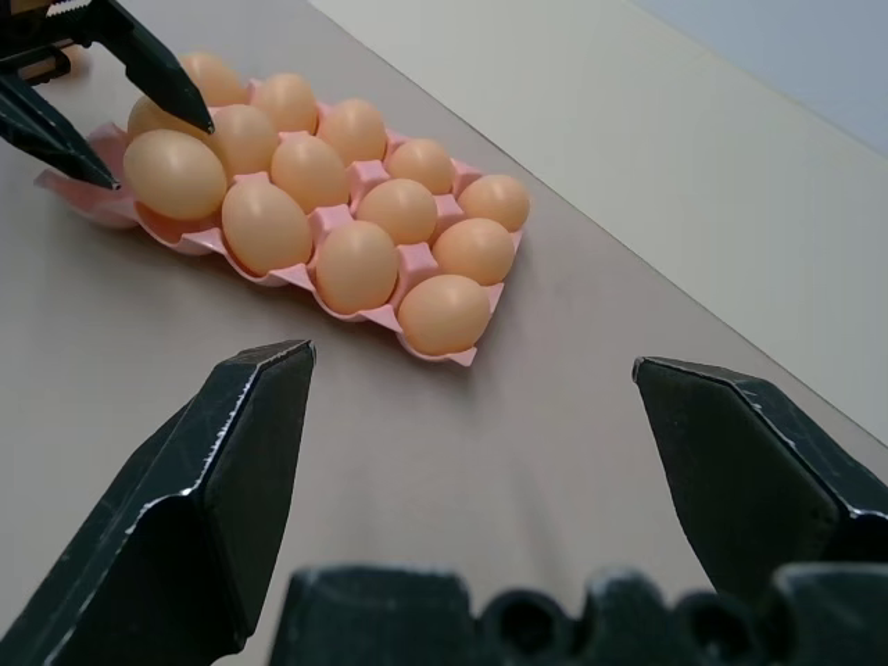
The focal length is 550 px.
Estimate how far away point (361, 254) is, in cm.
25.5
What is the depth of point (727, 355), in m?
0.324
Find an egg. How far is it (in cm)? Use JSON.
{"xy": [446, 311], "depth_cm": 25.6}
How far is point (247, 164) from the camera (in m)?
0.285
